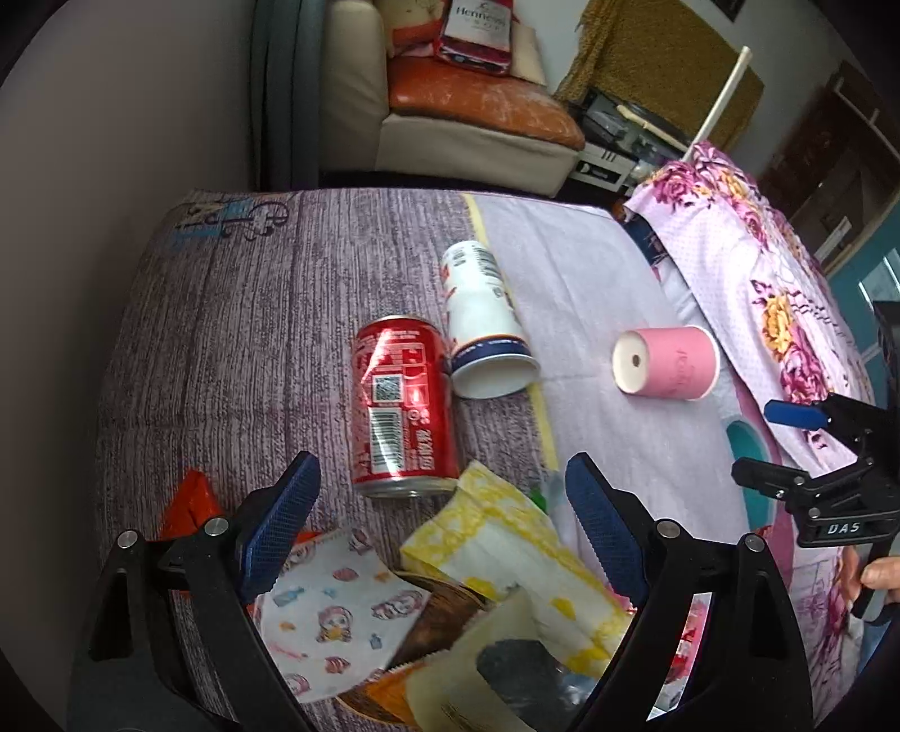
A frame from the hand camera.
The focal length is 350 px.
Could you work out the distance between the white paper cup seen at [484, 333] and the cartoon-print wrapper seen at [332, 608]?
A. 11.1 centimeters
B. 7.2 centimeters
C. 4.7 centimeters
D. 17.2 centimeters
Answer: D.
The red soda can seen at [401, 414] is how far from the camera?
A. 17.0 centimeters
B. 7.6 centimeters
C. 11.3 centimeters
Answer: A.
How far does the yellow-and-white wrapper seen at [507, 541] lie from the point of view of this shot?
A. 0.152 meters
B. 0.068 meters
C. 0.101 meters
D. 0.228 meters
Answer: A.
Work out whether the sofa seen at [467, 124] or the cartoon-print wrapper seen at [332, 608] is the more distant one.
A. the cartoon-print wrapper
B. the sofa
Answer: B.
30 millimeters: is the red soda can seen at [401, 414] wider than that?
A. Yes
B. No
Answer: A.
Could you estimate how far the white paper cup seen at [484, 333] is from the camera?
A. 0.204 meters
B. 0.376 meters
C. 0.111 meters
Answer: A.
